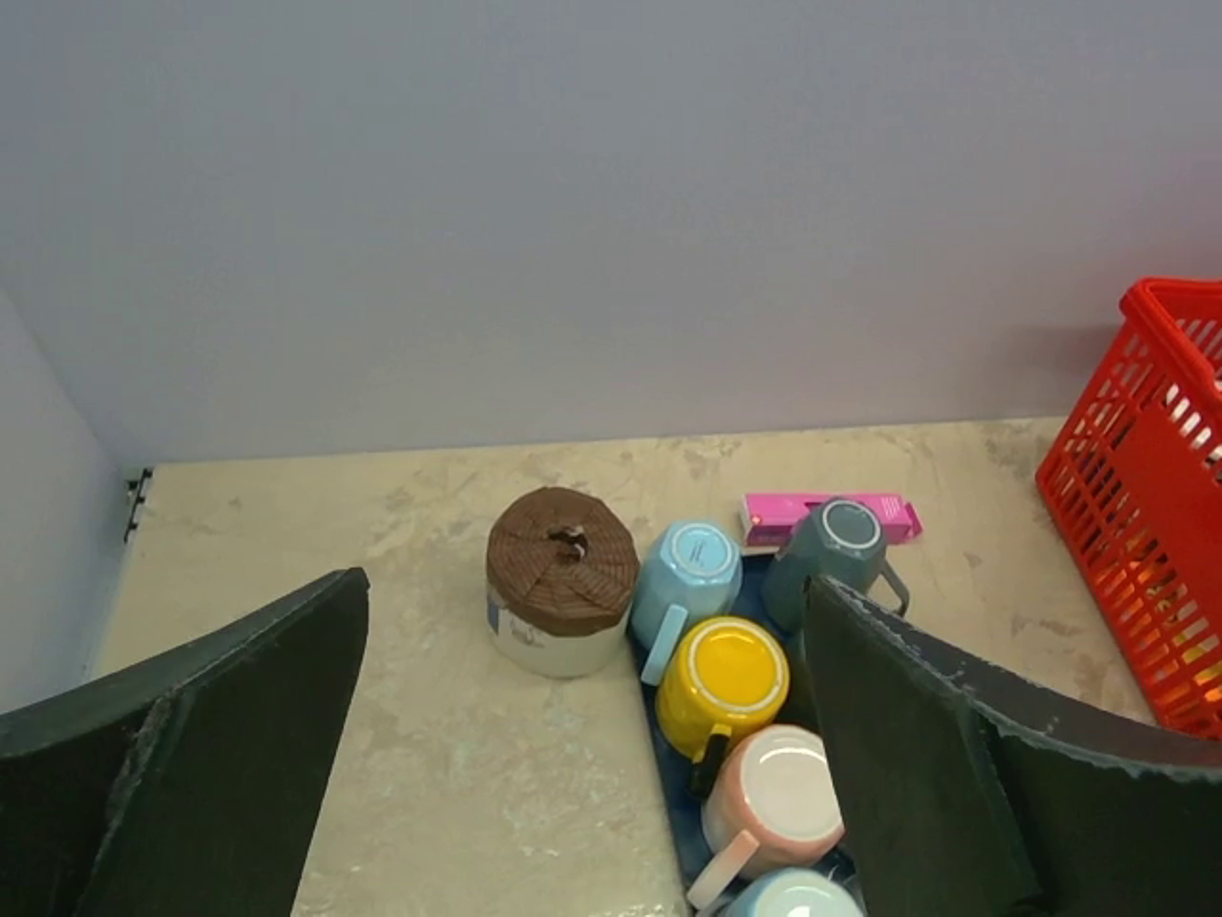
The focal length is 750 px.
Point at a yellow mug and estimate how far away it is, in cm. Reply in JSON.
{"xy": [722, 688], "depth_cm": 51.9}
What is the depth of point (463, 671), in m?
0.59
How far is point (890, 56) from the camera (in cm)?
51.7
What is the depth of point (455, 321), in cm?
62.8
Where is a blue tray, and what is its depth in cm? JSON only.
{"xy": [694, 851], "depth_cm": 52.7}
